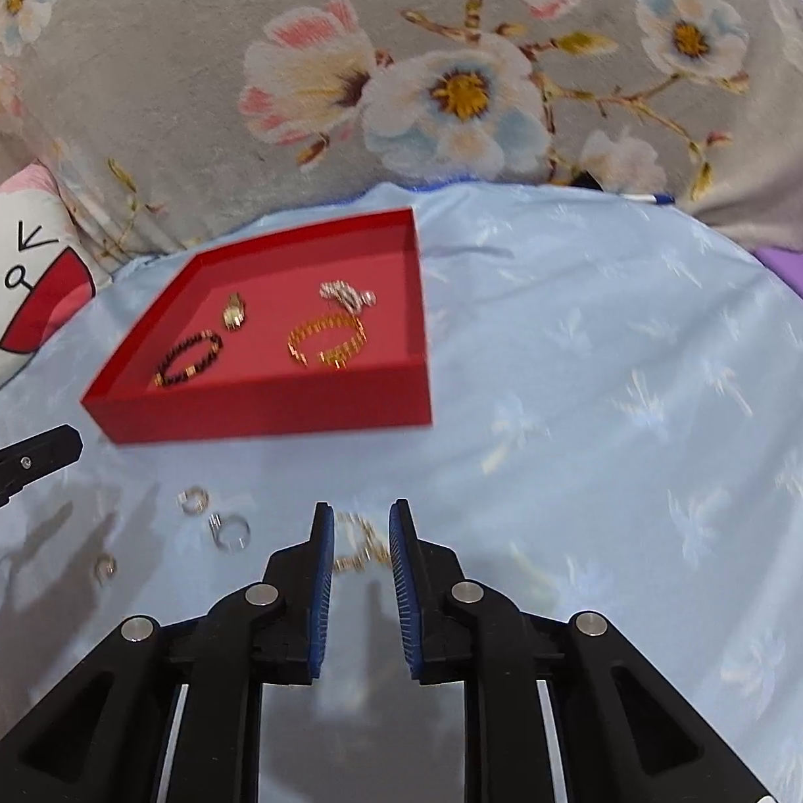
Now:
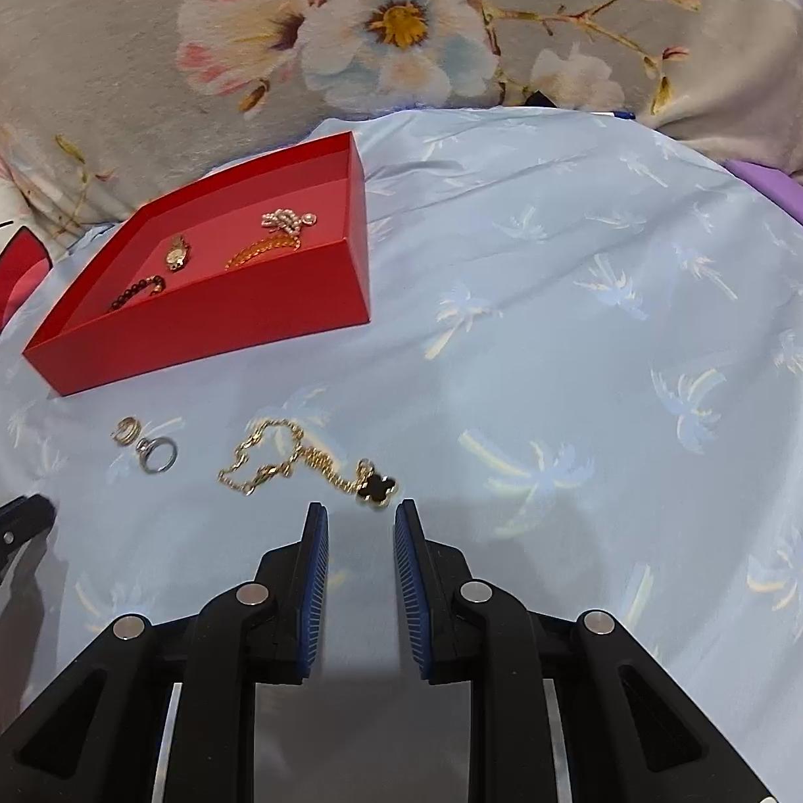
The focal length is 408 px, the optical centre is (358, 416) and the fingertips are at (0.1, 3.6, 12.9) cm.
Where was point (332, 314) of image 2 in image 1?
[396, 414]
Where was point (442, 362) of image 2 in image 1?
[496, 477]
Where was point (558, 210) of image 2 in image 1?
[602, 315]
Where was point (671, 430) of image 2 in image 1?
[678, 548]
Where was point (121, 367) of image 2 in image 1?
[182, 432]
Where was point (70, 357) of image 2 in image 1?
[132, 415]
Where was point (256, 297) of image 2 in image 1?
[331, 396]
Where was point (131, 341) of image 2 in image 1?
[197, 413]
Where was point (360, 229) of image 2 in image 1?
[419, 321]
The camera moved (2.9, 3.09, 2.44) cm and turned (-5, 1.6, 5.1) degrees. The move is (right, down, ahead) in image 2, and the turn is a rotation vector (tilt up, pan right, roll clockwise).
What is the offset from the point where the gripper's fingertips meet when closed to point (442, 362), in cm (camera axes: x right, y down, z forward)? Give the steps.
Same point in image 1: (496, 477)
Lens distortion: small
Without the rotation = (496, 477) rotated by (5, -1.6, -5.1) degrees = (486, 429)
Parallax in y = 429 - 362 = 67 px
Pixels from centre = 429 - 416 = 13 px
Depth = (focal length * move down - pixels from centre * move ahead) / parallax = (408 * 3.09 - 13 * 2.44) / 67 = (1260.72 - 31.72) / 67 = 1229 / 67 = 18.3 cm
Right of the camera = (x - centre x) * depth / focal length = (442 - 358) * 18.3 / 408 = 3.8 cm
Down from the camera = (y - centre y) * depth / focal length = (362 - 416) * 18.3 / 408 = -2.4 cm
From the fingertips = (right, down, depth) - fingertips = (3.8, -2.4, 18.3) - (0.1, 3.6, 12.9) = (3.7, -6.0, 5.4) cm
Between the fingers? no
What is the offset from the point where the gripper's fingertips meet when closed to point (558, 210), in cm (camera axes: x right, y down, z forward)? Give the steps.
Same point in image 1: (602, 315)
Lens distortion: too large to triangulate
Depth ~ 24.2 cm
Right of the camera ~ 14.4 cm
Down from the camera ~ -14.9 cm
From the fingertips = (right, down, depth) - fingertips = (14.4, -14.9, 24.2) - (0.1, 3.6, 12.9) = (14.3, -18.5, 11.3) cm
Between the fingers? no
